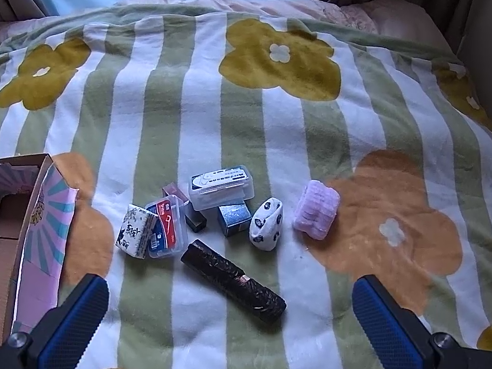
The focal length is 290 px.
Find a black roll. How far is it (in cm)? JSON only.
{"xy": [233, 282], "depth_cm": 35.0}
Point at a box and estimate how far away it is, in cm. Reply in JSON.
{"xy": [1, 251], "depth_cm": 36.8}
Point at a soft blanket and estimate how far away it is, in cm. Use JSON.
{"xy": [323, 346], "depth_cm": 31.3}
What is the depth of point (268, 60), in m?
0.53
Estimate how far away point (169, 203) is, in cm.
38.3
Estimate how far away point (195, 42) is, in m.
0.58
